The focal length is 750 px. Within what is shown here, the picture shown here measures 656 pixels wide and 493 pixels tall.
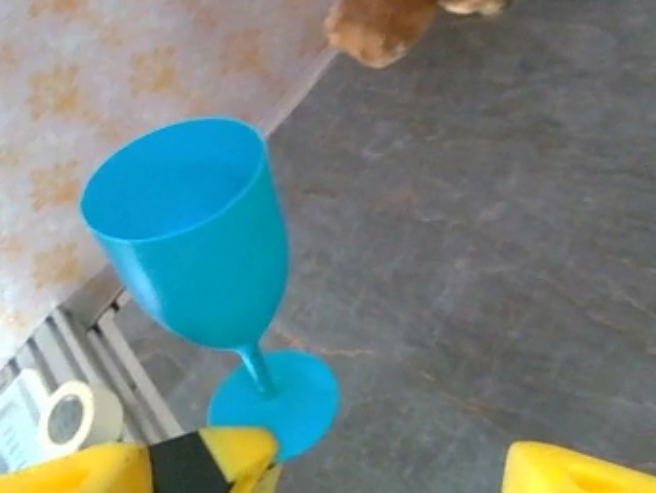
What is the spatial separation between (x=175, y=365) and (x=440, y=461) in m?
0.264

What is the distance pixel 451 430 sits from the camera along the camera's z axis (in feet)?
1.705

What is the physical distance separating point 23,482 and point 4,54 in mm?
605

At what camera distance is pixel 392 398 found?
1.811ft

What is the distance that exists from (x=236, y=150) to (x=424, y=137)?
31.2 cm

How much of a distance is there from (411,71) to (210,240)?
0.409m

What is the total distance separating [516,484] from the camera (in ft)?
0.296

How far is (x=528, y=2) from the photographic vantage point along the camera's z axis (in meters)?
0.625

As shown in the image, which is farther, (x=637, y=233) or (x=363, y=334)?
(x=363, y=334)

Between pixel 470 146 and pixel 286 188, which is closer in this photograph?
pixel 470 146

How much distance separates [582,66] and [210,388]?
0.400 metres

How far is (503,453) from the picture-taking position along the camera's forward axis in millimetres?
497

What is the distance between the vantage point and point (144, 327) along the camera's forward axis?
0.710 m

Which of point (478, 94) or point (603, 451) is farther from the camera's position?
point (478, 94)

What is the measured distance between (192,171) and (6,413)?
1.694 ft

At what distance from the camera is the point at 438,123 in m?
0.624

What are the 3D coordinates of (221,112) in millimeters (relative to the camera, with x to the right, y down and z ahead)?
(-110, -140, 770)

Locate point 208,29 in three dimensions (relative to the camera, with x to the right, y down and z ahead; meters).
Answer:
(-0.115, -0.208, 0.707)

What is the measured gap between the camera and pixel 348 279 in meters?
0.611

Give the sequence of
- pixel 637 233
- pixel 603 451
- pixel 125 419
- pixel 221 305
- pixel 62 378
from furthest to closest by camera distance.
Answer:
pixel 62 378
pixel 125 419
pixel 637 233
pixel 603 451
pixel 221 305

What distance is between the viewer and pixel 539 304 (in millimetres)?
522

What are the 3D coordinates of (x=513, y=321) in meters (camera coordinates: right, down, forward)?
(0.129, 0.051, 0.527)

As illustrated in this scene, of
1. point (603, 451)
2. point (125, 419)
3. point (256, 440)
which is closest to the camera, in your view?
point (256, 440)
